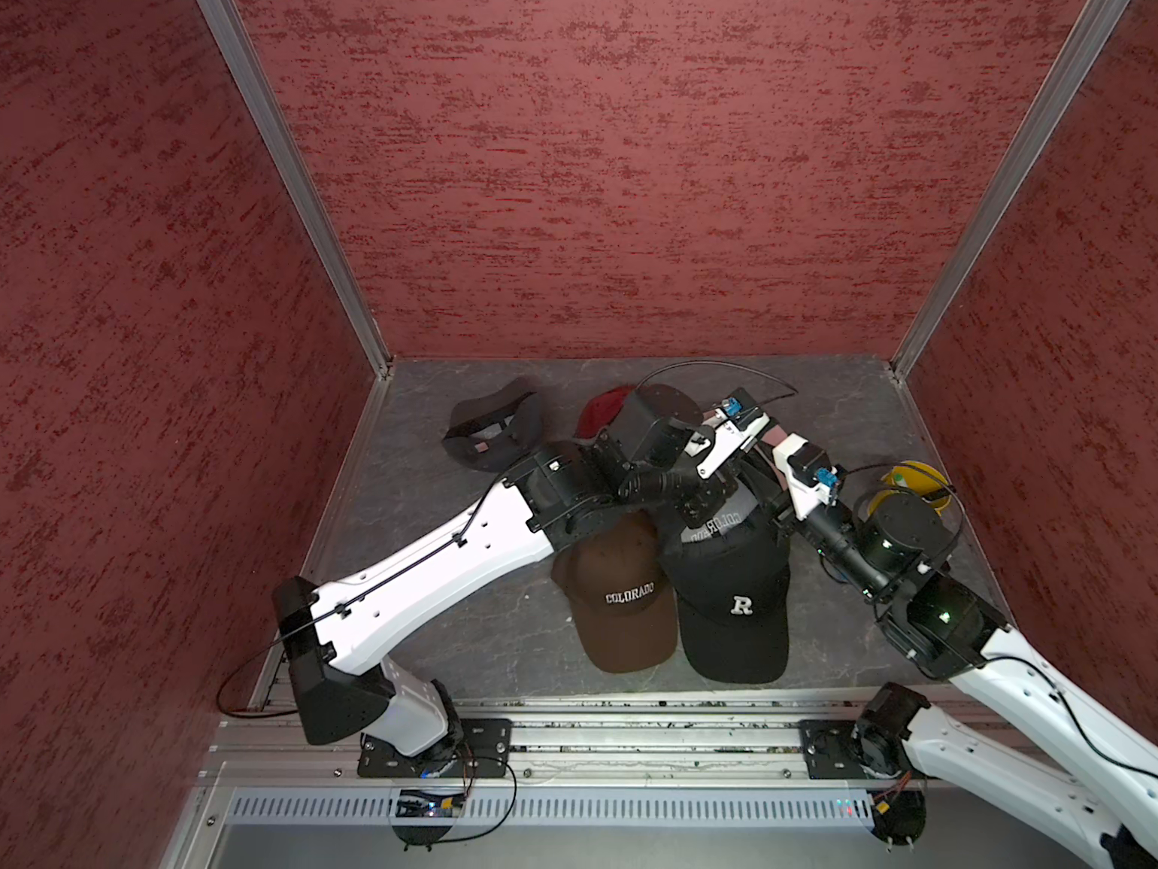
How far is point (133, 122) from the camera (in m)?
0.629
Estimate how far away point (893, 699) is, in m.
0.679
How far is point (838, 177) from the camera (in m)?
0.929
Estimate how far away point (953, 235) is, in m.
1.030
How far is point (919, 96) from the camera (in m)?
0.834
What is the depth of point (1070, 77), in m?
0.795
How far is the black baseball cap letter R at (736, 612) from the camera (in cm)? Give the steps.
Actual size ≈ 18.1 cm
Edges: (681, 612), (792, 612)
Apparent size = 792 - 681 = 111 px
Focal length ≈ 540 px
Depth = focal length · actual size / apparent size = 540 · 18.1 / 111 = 88.1 cm
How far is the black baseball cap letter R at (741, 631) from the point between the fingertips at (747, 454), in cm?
34.7
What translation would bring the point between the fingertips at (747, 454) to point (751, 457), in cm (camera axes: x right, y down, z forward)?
-0.2, 0.3, -2.5
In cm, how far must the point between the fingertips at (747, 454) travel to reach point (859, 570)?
17.8
